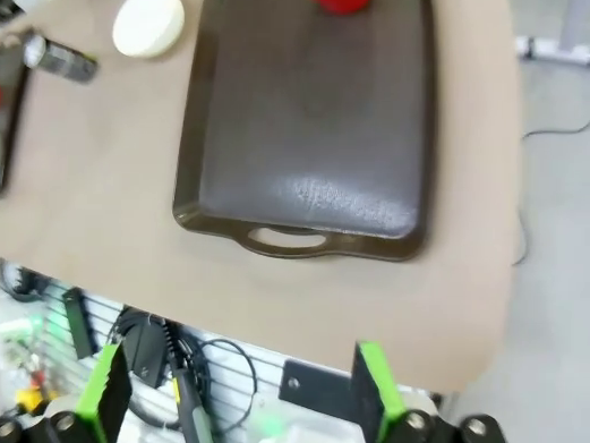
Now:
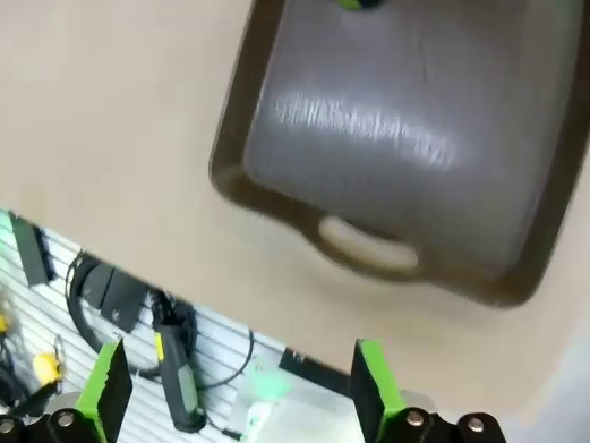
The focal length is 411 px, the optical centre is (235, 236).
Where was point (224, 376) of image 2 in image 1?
[236, 419]
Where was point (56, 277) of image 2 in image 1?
[99, 349]
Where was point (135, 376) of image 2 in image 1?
[163, 430]
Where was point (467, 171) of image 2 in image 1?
[351, 164]
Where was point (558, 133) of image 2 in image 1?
[420, 108]
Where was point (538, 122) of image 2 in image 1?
[400, 108]
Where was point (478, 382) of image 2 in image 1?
[419, 349]
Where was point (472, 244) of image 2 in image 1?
[371, 220]
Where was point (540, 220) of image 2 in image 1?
[423, 182]
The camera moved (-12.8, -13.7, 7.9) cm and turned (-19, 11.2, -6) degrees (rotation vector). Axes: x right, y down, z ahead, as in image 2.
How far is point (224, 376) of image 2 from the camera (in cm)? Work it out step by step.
Match in image 1: (236, 419)
Lens distortion: too large to triangulate
Estimated depth ≈ 58.5 cm
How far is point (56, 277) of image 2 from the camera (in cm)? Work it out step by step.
Match in image 1: (99, 349)
Lens distortion: too large to triangulate
Estimated depth ≈ 67.0 cm
